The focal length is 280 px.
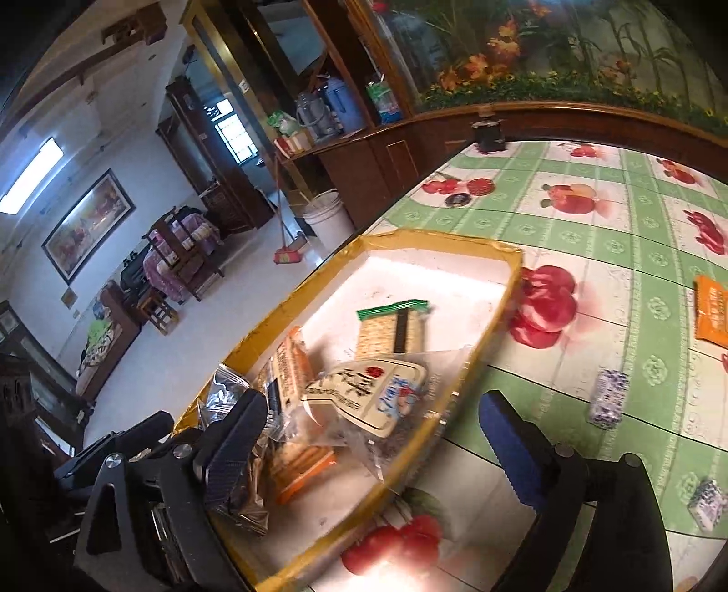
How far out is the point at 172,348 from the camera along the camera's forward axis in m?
2.207

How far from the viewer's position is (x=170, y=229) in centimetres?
223.0

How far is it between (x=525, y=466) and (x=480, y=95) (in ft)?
4.357

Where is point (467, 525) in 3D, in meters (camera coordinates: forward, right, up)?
(0.114, 0.052, -0.115)

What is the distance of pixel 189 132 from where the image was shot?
96.25 inches

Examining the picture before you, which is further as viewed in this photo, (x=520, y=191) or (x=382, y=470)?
(x=520, y=191)

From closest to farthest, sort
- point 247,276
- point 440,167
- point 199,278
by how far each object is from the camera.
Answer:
1. point 440,167
2. point 247,276
3. point 199,278

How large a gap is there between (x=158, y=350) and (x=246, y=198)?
2.204 m

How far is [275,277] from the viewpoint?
2149 mm

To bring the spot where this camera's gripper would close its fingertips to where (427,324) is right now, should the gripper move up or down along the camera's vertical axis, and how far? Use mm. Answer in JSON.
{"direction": "up", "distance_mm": 28}

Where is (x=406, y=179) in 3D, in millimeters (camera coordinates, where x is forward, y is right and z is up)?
(1362, 188, 714)

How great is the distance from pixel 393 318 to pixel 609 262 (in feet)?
0.673

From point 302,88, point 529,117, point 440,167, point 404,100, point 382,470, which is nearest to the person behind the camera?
point 382,470

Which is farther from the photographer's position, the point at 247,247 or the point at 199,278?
the point at 247,247

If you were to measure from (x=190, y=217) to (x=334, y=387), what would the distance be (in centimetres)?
344.5

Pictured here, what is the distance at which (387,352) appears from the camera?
0.637 feet

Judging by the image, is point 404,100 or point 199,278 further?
point 199,278

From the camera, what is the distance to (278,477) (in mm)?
155

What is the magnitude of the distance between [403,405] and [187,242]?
10.376 ft

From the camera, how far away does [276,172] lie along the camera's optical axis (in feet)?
6.282

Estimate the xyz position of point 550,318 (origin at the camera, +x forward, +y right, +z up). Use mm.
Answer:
(177, 133, -4)

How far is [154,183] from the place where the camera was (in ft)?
10.797

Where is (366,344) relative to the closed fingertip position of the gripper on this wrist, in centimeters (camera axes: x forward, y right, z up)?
(7.9, -0.5, 1.3)

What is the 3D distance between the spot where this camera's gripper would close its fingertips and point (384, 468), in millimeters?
37

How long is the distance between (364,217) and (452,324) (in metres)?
1.621

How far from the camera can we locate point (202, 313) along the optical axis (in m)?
2.382

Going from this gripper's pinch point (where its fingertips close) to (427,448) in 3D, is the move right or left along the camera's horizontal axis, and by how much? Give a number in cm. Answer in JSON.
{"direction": "right", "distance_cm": 2.8}
